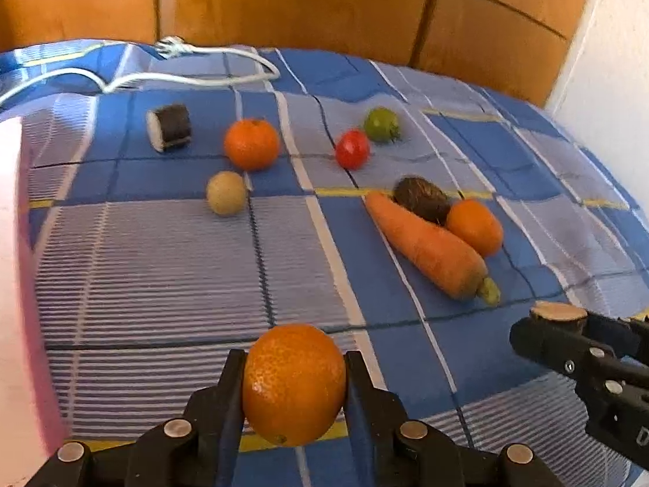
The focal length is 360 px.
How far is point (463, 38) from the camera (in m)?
0.455
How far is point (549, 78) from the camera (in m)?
0.531
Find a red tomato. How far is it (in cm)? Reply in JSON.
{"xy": [351, 149], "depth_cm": 24.8}
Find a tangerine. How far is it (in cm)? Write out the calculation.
Location: (251, 143)
Edge pixels: (223, 147), (281, 142)
Size in the image = √((281 − 223)² + (147 − 142)²) = 58 px
Actual size ≈ 3.9 cm
Distance = focal length × actual size / size in the image = 360 × 3.9 / 58 = 24.2 cm
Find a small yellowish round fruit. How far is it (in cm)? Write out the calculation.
Location: (225, 193)
Edge pixels: (227, 171), (227, 216)
Size in the image = 216 − 171 = 45 px
Actual size ≈ 2.7 cm
Distance = focal length × actual size / size in the image = 360 × 2.7 / 45 = 21.6 cm
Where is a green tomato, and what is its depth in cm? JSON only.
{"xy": [383, 125], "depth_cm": 28.2}
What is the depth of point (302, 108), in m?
0.301
